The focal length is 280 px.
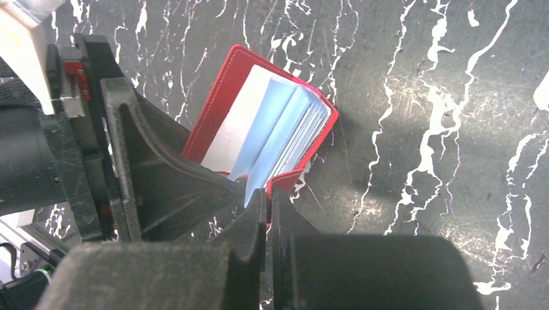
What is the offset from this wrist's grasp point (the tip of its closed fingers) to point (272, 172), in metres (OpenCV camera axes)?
(0.006, -0.008, 0.042)

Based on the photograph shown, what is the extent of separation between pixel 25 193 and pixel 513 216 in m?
0.285

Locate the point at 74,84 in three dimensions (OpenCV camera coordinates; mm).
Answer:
(-89, -32, 123)

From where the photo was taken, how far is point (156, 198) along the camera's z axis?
15.7 cm

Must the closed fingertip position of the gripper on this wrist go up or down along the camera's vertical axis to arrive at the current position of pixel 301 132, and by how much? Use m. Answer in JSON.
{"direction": "up", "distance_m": 0.034}

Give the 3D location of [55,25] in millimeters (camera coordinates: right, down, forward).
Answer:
(-309, -187, 390)

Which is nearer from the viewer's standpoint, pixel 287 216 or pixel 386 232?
pixel 287 216

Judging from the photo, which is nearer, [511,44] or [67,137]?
[67,137]

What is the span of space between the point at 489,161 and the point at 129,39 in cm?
37.7

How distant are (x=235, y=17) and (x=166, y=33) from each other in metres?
0.091

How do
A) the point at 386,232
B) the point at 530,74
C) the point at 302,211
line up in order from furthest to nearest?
the point at 302,211, the point at 386,232, the point at 530,74

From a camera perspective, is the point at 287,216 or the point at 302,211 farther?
the point at 302,211

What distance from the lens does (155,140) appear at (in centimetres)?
13.1

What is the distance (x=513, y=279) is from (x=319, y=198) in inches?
5.73

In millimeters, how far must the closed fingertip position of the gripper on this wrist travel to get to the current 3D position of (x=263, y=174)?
47

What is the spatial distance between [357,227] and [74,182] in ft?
0.655

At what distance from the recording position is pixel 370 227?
0.756ft

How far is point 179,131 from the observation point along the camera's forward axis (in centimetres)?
21.3

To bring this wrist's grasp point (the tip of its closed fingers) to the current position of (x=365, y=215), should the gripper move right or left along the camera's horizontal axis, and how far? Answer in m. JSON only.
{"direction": "right", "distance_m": 0.082}

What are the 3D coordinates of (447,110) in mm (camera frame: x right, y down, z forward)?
(123, -34, 199)

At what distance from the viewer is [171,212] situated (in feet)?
0.544

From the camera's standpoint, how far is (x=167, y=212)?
0.164 m

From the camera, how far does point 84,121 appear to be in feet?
0.427

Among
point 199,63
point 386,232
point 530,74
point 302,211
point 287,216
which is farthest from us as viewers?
point 199,63

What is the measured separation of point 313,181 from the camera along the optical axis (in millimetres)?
248

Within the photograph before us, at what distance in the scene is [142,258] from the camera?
0.032m
